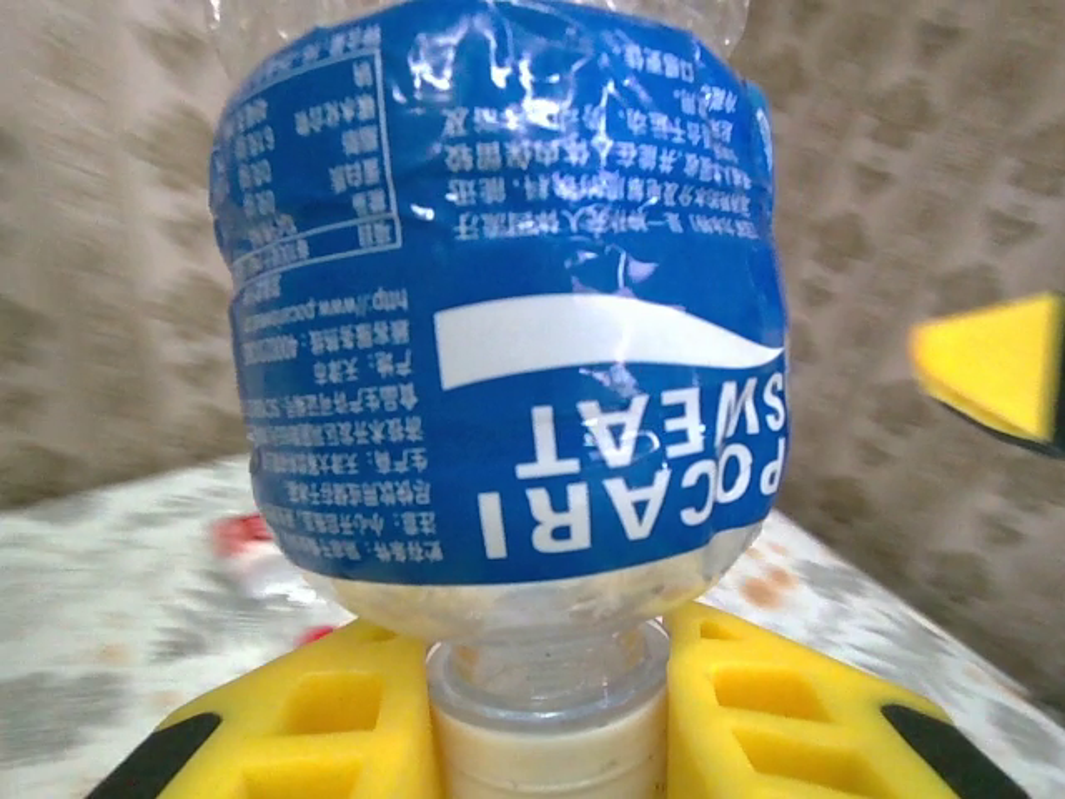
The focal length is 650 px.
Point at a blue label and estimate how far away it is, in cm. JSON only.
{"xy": [493, 212], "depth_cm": 5.3}
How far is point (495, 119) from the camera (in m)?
0.05
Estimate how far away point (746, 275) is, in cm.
6.3
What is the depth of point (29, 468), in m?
0.54
